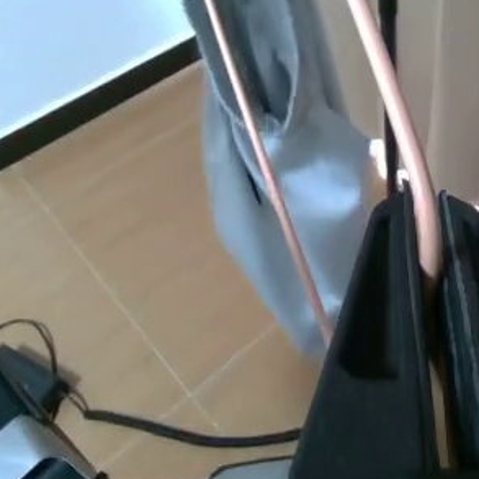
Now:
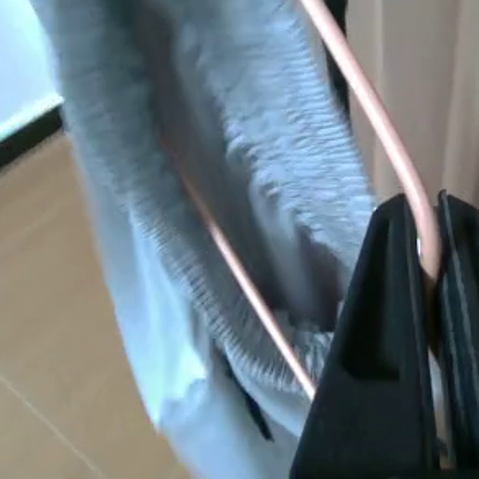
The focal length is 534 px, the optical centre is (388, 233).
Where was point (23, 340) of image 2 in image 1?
[116, 247]
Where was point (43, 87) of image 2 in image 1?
[155, 37]
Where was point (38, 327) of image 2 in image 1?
[129, 238]
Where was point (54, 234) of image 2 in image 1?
[150, 164]
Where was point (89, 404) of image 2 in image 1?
[162, 305]
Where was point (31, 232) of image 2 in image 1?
[132, 160]
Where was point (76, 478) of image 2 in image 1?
[145, 361]
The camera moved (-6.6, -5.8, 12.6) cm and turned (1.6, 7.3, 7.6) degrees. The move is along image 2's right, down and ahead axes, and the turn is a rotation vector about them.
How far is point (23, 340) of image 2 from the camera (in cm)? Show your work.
Same point in image 1: (116, 247)
Lens distortion: too large to triangulate
Estimated depth ≈ 116.3 cm
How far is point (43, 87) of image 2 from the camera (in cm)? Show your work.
Same point in image 1: (155, 37)
Lens distortion: too large to triangulate
Estimated depth ≈ 155.0 cm
